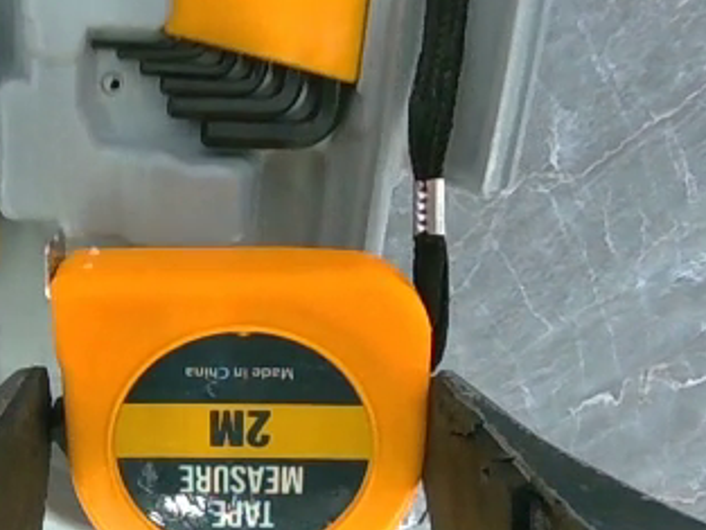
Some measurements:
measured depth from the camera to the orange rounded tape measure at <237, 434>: 5.2 inches
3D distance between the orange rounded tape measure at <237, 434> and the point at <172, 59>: 2.4 inches
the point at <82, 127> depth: 5.5 inches
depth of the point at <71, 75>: 5.4 inches
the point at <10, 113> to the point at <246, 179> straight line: 1.6 inches
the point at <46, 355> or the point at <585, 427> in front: the point at <46, 355>
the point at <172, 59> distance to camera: 5.6 inches
